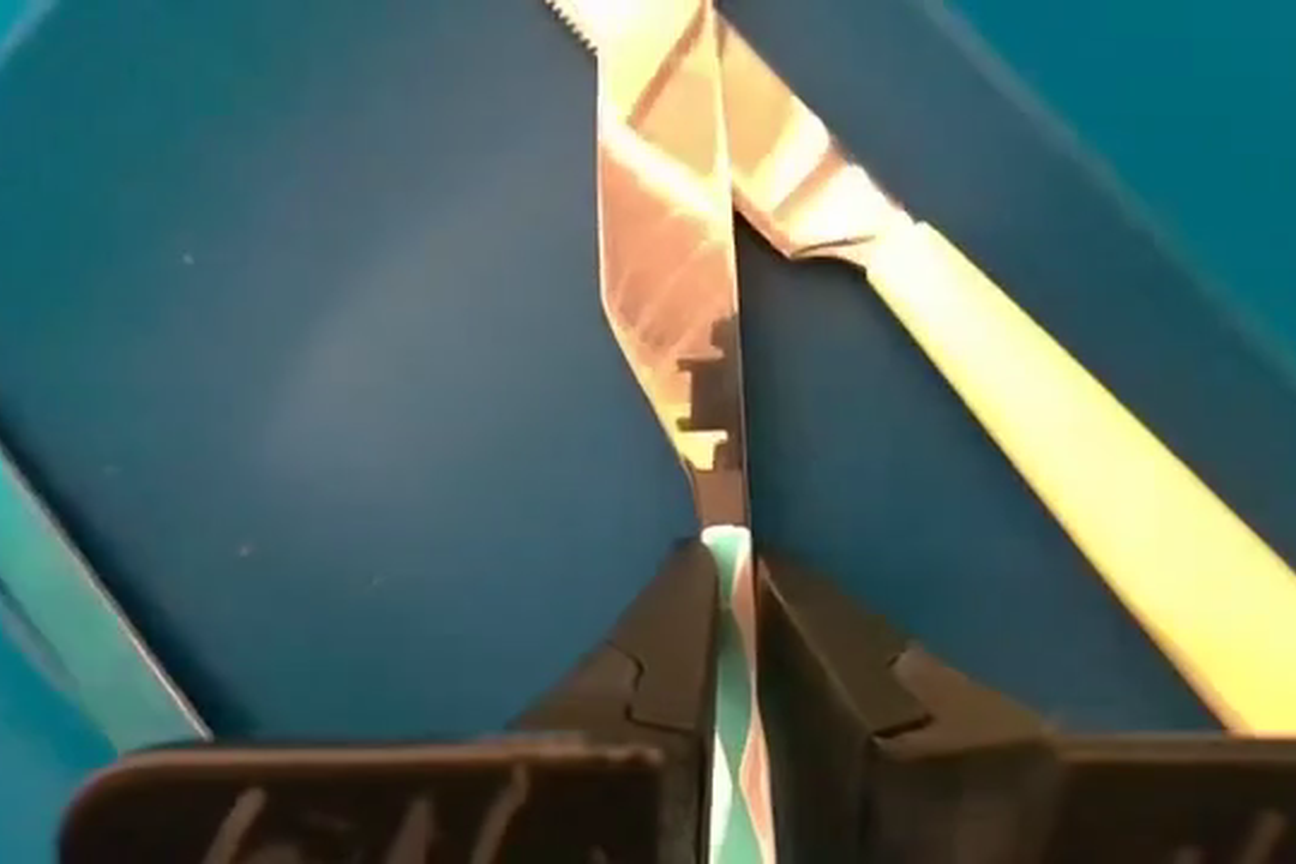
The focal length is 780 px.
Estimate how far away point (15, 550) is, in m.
0.116
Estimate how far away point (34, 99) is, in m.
0.111
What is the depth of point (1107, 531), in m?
0.097
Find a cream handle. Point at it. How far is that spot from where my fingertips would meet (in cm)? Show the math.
Where the fingertips would meet: at (734, 575), depth ≈ 11.0 cm
Cream handle: at (1287, 673), depth ≈ 9.5 cm
Ahead = object depth - fingertip depth = 9.5 - 11.0 = -1.5 cm
Right of the fingertips ≈ 6.8 cm
Down from the fingertips ≈ 1.0 cm
Total distance = √(ahead² + right² + down²) = √((-1.5)² + 6.8² + 1.0²) = 7.0 cm
